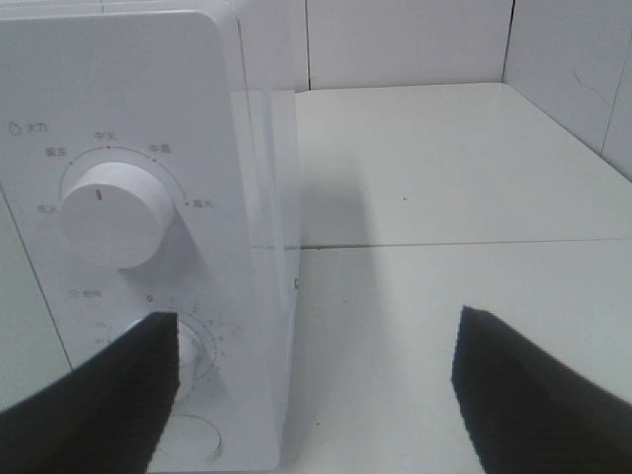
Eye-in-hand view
Query: Does the spot at (38, 98) appear deeper in the image than the spot at (316, 104)?
Result: no
Query: Does the spot at (355, 206) appear deeper in the image than the control panel at (128, 118)?
Result: yes
Query: Does the spot at (22, 62) appear deeper in the image than the spot at (1, 290)?
Result: no
Query: Does the spot at (197, 325) appear deeper in the image than the spot at (81, 440)?
Result: yes
